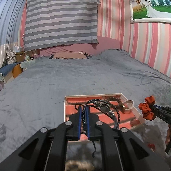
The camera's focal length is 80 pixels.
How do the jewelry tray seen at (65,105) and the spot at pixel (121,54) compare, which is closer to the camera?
jewelry tray seen at (65,105)
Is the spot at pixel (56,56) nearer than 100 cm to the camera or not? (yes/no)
no
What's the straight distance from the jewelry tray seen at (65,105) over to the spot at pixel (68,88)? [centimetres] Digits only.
19.6
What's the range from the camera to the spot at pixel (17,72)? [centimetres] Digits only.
129.4
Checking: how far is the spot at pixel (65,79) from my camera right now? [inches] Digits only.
25.3
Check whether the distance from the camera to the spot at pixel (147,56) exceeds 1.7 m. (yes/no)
no
